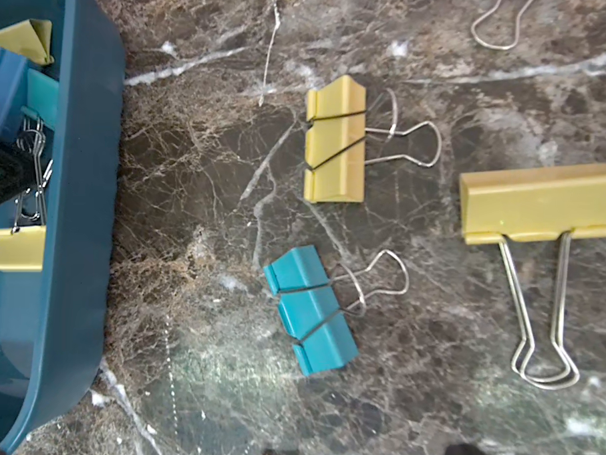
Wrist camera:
Question: Please tell me the depth of pixel (93, 362) as seen from the camera.
Answer: The camera is 21.8 cm from pixel (93, 362).

Question: How far from the camera would you say pixel (31, 63) is?
Answer: 23.4 cm from the camera.

Question: What's the range from the camera to pixel (127, 141)?
Answer: 24.7 cm, roughly.

Question: Distance of pixel (568, 171) from the lens?
Answer: It's about 19.7 cm away.

Question: How distant is pixel (568, 171) from pixel (282, 312)?
Answer: Just about 12.6 cm.

Question: More than 50 cm between the camera and pixel (500, 318)?
Answer: No.

Question: What is the depth value of pixel (282, 312)?
Answer: 21.6 cm from the camera.

Question: From this vantage point, how far off is pixel (109, 66)?
Answer: Approximately 22.0 cm.

